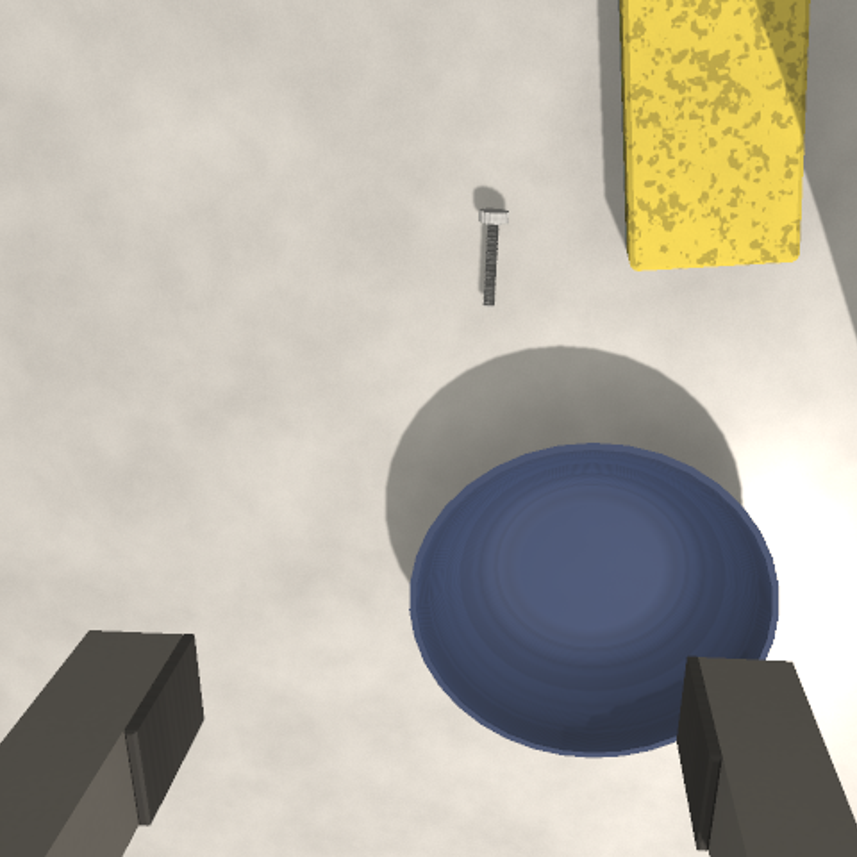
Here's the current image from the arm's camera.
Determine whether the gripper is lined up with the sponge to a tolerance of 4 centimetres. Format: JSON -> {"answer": false}
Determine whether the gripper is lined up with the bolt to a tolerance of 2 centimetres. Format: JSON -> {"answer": true}
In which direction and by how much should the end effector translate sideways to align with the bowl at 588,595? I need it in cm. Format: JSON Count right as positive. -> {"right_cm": 3.4}
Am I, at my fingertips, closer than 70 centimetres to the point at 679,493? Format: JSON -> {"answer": true}
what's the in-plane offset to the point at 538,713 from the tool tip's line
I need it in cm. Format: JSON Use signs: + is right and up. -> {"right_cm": 1.0, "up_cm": -21.6}
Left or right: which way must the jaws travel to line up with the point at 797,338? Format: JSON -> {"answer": "right"}
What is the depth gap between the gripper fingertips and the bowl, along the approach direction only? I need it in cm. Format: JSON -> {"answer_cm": 28.1}
